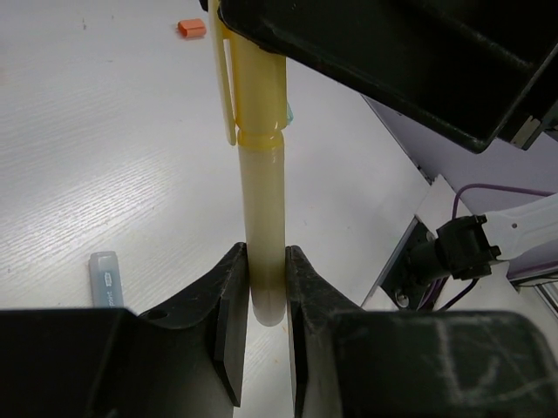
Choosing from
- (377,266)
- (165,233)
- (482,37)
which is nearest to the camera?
(482,37)

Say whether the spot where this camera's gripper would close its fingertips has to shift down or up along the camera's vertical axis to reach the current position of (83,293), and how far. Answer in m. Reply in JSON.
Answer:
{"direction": "down", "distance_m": 0.054}

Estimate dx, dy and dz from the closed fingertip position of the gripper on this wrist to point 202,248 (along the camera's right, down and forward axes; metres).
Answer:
(-0.082, 0.022, 0.231)

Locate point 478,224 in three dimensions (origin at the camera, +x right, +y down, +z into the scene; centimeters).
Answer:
(27.1, 1.4, 46.5)

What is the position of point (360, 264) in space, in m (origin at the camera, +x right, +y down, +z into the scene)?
(0.120, 0.077, 0.518)

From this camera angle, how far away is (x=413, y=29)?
84 millimetres

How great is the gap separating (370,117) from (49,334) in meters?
0.743

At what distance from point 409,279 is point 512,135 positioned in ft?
1.634

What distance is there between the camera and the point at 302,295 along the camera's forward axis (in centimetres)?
8.8

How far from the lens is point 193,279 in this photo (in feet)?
1.183

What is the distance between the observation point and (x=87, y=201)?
0.331 m

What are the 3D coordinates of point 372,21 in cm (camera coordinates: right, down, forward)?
(2.2, -4.6, 8.1)

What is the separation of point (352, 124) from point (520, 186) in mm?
379

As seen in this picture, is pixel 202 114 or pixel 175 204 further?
pixel 202 114

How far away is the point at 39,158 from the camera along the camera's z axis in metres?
0.322

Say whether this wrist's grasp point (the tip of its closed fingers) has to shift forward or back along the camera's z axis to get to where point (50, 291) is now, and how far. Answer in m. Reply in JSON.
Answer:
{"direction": "forward", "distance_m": 0.136}

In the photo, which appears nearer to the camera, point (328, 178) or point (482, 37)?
point (482, 37)

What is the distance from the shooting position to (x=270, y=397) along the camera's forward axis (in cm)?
35.5

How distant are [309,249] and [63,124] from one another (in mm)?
323

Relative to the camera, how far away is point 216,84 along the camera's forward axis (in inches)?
19.45

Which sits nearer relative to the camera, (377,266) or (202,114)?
(202,114)

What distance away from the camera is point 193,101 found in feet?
1.502

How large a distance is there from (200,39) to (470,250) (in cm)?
49.9

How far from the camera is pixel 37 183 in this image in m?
0.312

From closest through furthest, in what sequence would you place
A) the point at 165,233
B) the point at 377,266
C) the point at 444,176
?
the point at 165,233
the point at 377,266
the point at 444,176

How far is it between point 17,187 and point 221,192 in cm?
20.4

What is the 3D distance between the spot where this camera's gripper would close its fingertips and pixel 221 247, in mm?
255
